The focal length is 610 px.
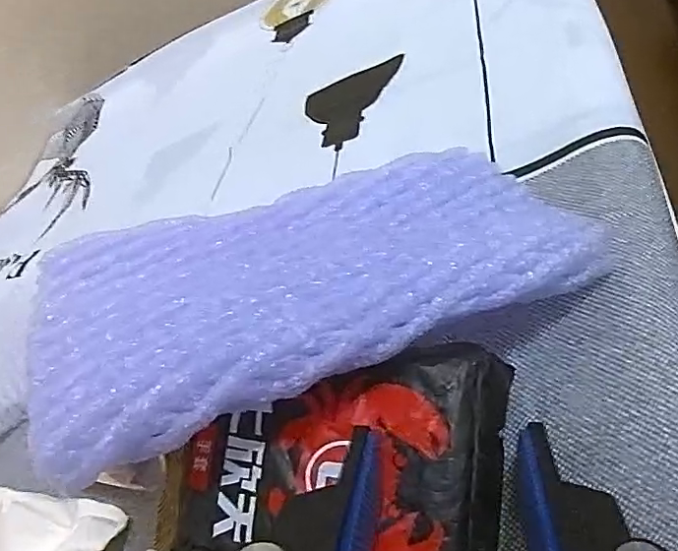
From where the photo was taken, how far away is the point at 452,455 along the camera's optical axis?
0.118m

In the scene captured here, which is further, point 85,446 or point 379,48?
point 379,48

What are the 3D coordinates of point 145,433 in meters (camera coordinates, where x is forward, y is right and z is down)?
(0.113, -0.039, 0.030)

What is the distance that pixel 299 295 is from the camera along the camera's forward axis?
0.453ft

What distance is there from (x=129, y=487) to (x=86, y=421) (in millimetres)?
76

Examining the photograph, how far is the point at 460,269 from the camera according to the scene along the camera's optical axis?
14.1 centimetres

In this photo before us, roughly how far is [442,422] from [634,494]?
1.68 inches

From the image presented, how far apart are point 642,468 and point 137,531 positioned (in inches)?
5.66

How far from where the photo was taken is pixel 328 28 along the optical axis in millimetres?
375

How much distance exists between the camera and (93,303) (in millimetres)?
136

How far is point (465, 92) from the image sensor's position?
24.1 cm

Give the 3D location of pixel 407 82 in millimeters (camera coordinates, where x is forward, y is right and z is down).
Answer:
(271, 30, -90)

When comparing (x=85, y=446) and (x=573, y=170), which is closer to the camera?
(x=85, y=446)

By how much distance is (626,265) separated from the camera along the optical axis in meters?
0.142

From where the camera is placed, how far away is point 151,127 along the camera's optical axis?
0.413 m

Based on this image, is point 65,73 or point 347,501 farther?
point 65,73

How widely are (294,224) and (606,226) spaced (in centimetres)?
8.4

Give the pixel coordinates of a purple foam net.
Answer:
[270, 304]
